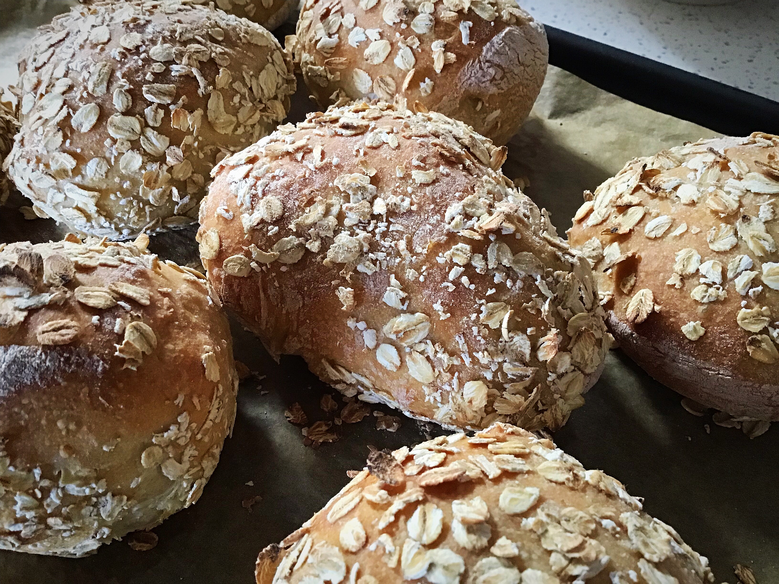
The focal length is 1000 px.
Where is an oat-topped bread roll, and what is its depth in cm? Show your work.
Position in the image: (403, 268)
Edge pixels: (217, 169), (597, 374)
Apparent size = √((597 - 217)² + (374 - 169)²) = 432 px
Actual size ≈ 10.5 cm
Distance = focal length × actual size / apparent size = 1000 × 10.5 / 432 = 24.3 cm
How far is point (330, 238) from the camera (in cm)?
24.2
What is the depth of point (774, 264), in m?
0.247
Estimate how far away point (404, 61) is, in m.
0.291
